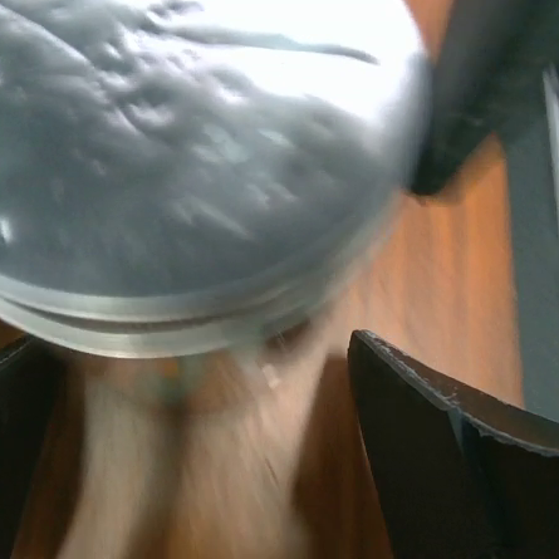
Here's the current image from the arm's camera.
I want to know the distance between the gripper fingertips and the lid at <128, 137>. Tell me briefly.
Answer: The gap from the gripper tips to the lid at <128, 137> is around 9.3cm.
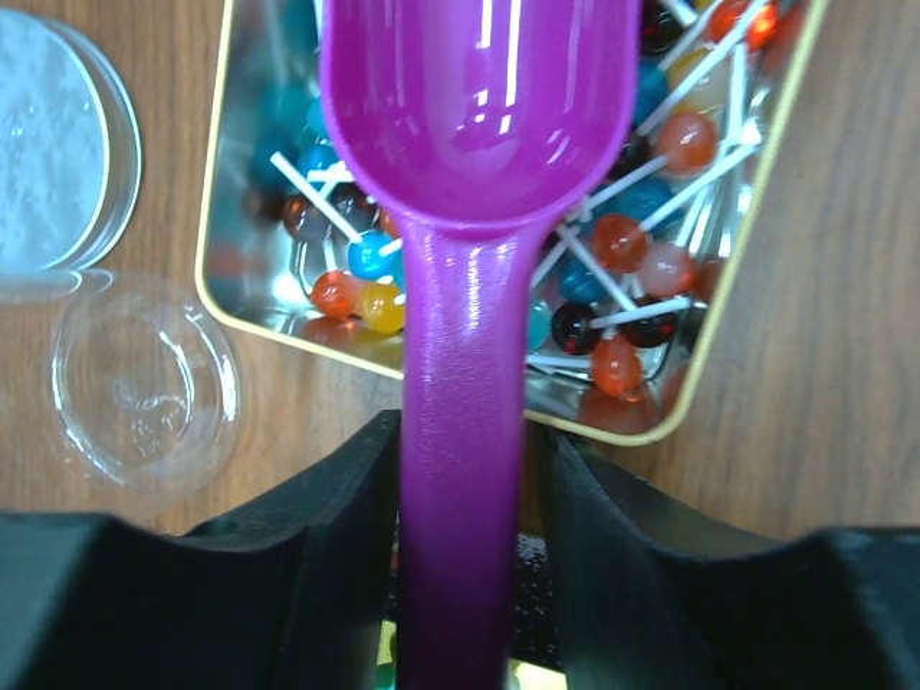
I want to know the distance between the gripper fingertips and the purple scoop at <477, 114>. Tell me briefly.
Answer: The gap from the gripper tips to the purple scoop at <477, 114> is around 7.5cm.
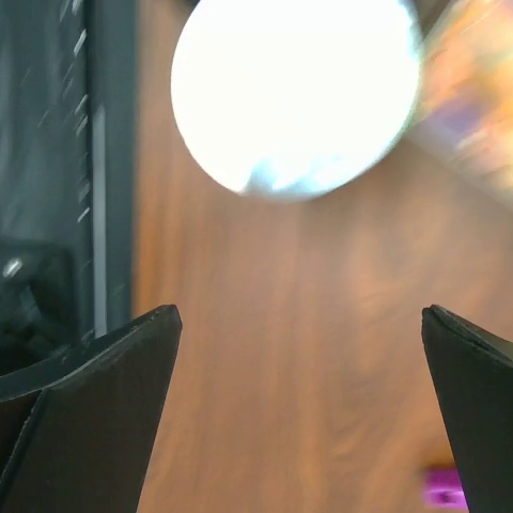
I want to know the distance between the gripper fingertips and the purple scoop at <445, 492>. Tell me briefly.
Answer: The gap from the gripper tips to the purple scoop at <445, 492> is around 26.4cm.
